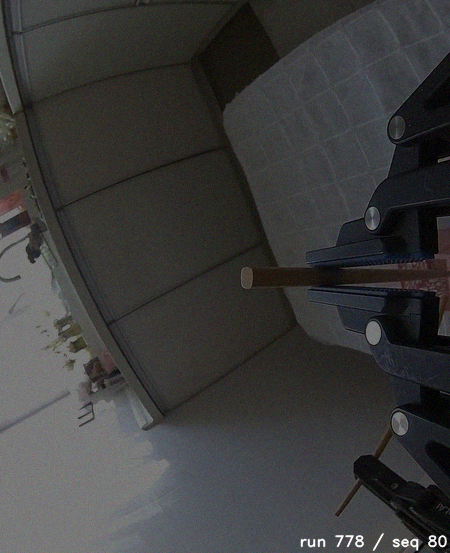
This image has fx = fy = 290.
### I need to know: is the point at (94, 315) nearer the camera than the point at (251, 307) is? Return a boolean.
true

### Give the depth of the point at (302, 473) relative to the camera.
Maybe 55.0cm.

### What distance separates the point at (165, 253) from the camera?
The point at (165, 253) sits about 93.4cm away.

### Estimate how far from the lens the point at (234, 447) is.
Looks like 70.8cm.

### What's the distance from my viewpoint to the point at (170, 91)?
Around 89.9cm.

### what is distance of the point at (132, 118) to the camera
The camera is 84.8cm from the point at (132, 118).

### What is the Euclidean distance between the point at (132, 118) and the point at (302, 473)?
The distance is about 113.4cm.

